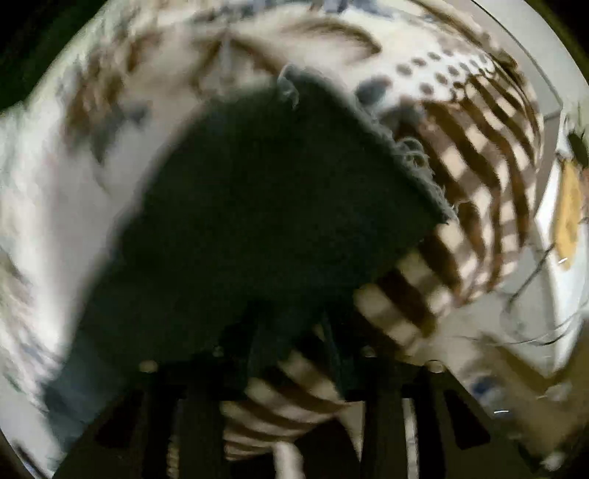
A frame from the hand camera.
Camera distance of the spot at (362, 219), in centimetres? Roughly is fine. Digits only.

8

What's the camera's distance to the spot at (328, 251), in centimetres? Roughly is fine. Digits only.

9

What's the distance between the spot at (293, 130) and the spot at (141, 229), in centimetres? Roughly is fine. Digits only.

8

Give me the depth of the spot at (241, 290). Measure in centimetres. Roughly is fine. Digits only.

9

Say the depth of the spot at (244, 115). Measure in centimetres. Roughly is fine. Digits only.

8

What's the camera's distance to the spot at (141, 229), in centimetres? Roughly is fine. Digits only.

9

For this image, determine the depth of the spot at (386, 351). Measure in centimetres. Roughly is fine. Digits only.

9

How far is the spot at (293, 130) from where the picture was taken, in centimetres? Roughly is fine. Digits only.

7

